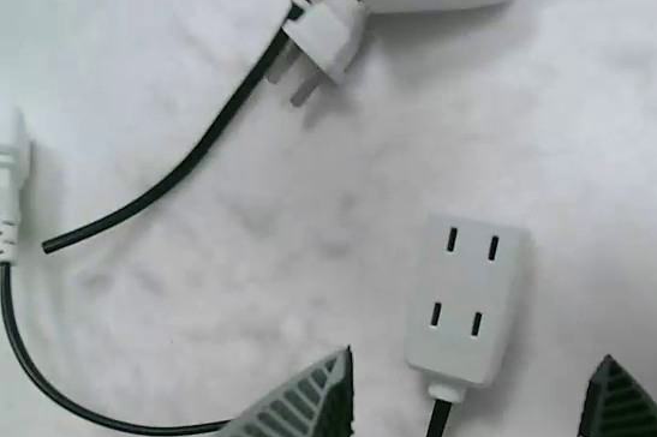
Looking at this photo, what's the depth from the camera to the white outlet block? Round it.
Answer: 16 cm
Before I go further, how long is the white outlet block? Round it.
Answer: 5 cm
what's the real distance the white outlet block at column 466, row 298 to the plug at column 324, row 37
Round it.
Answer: 10 cm
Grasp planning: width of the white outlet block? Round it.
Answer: 3 cm
